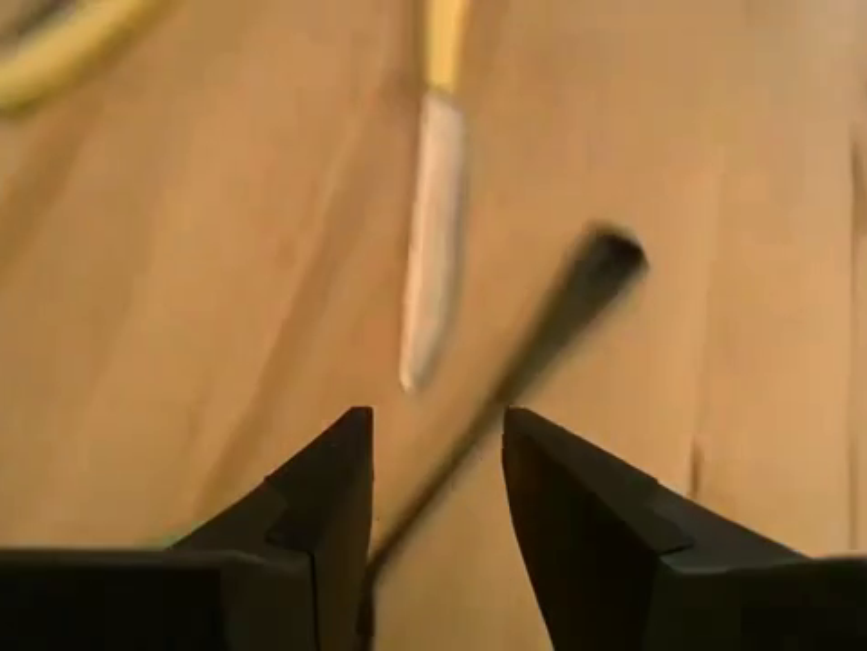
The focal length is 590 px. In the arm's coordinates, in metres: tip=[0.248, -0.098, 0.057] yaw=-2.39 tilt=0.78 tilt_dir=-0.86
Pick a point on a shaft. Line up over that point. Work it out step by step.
Shaft: at (398, 534)
Spot straight below the gripper: (395, 497)
Error right in the image ≈ 0.000 m
Error up in the image ≈ -0.011 m
Image right, in the arm's axes = (cos(yaw), sin(yaw)) = (cos(-2.39), sin(-2.39)) = (-0.731, -0.683)
Image up, in the arm's axes = (-sin(yaw), cos(yaw)) = (0.683, -0.731)
Move = error right · image right + error up · image up = 0.000 · (-0.731, -0.683) + (-0.011) · (0.683, -0.731) = (-0.008, 0.008) m
New position = tip + move = (0.248, -0.098) + (-0.008, 0.008) = (0.240, -0.090) m
Length of the move = √((-0.008)² + 0.008²) = 0.011 m
Already lined up (within 0.02 m)? 0.011 < 0.02, so yes
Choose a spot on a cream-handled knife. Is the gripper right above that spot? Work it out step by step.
Cream-handled knife: at (428, 237)
Spot straight below the gripper: (395, 497)
Error right in the image ≈ 0.013 m
Error up in the image ≈ 0.090 m
Image right, in the arm's axes = (cos(yaw), sin(yaw)) = (cos(-2.39), sin(-2.39)) = (-0.731, -0.683)
Image up, in the arm's axes = (-sin(yaw), cos(yaw)) = (0.683, -0.731)
Move = error right · image right + error up · image up = 0.013 · (-0.731, -0.683) + 0.090 · (0.683, -0.731) = (0.052, -0.075) m
New position = tip + move = (0.248, -0.098) + (0.052, -0.075) = (0.300, -0.173) m
Length of the move = √(0.052² + (-0.075)²) = 0.091 m
Lined up (within 0.02 m)? 0.091 ≥ 0.02, so no
